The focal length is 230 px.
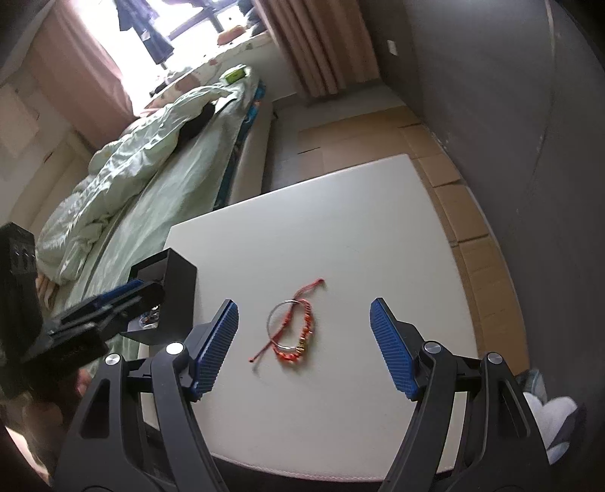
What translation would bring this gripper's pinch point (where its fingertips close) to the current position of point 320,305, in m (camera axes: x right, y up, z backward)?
(0.016, -0.026, -0.096)

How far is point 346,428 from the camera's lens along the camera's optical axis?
148 mm

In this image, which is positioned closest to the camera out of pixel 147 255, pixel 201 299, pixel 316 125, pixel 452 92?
pixel 201 299

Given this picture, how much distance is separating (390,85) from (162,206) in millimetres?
1518

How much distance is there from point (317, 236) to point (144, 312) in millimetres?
200

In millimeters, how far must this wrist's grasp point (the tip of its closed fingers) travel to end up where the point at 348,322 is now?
94

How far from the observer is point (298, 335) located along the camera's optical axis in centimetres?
21.6

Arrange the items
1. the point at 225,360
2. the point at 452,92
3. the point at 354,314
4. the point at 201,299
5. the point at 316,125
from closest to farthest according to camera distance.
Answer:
the point at 354,314 < the point at 225,360 < the point at 201,299 < the point at 452,92 < the point at 316,125

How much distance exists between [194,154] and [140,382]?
0.682m

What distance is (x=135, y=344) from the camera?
0.290 meters

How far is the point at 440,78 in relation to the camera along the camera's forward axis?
0.574 m

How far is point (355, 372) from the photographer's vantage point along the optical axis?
6.96 inches

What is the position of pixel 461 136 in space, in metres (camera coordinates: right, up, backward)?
(0.564, 0.375, -0.620)

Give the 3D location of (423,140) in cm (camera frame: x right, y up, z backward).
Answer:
(55.7, 47.1, -89.5)

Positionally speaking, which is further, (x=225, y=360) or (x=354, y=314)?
(x=225, y=360)

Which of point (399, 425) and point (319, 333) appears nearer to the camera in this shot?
point (399, 425)

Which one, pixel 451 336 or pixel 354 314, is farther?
pixel 354 314

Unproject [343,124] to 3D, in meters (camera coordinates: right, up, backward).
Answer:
(0.230, 0.668, -1.182)

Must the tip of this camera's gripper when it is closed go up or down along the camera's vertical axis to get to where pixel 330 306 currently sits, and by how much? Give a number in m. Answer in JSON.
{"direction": "down", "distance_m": 0.026}

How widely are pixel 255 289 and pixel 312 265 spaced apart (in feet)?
0.241

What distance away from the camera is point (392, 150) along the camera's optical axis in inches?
36.74

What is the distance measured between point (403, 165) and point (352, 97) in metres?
1.404

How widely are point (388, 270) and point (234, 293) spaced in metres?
0.181

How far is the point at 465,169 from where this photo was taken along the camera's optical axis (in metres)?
0.682

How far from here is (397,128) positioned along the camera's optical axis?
3.298ft

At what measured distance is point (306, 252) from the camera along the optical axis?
0.876 ft

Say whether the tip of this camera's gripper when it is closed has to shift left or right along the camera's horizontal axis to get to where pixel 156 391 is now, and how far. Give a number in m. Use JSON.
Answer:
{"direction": "left", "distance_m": 0.046}
